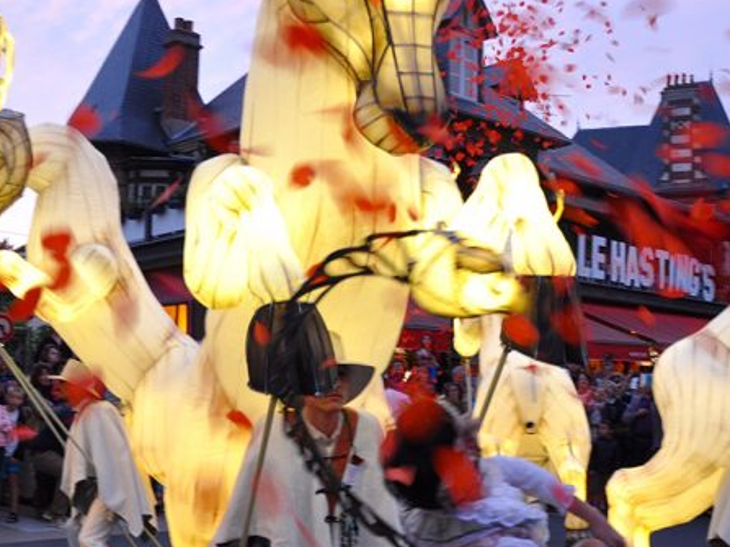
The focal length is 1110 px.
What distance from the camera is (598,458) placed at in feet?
45.7

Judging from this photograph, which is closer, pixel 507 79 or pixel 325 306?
pixel 325 306

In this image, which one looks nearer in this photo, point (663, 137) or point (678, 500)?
point (678, 500)

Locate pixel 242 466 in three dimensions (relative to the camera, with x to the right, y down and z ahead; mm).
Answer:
(-394, 619, 3544)

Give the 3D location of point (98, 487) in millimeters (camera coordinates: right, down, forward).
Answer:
(-1785, 1435, 7346)

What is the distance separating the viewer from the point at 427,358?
11631 mm

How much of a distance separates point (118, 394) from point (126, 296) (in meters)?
0.42

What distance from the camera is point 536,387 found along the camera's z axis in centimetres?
674

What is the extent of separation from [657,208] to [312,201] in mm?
2725

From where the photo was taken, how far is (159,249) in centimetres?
1828

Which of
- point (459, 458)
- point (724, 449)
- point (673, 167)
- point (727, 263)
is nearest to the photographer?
point (459, 458)

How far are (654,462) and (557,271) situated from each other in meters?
3.03

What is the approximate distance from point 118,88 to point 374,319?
18.7 meters

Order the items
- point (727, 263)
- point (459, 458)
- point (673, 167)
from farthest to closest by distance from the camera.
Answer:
point (727, 263), point (673, 167), point (459, 458)

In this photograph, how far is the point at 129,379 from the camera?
4.38 meters

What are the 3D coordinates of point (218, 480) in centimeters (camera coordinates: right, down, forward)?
(-52, 73, 390)

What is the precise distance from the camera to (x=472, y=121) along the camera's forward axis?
19.0 meters

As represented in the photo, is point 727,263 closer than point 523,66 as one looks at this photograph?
No

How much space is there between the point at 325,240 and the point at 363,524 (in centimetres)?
91

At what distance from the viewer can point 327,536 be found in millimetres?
3466

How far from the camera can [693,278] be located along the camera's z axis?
27.3 m

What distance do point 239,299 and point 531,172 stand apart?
1.30 metres

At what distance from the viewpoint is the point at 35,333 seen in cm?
1354
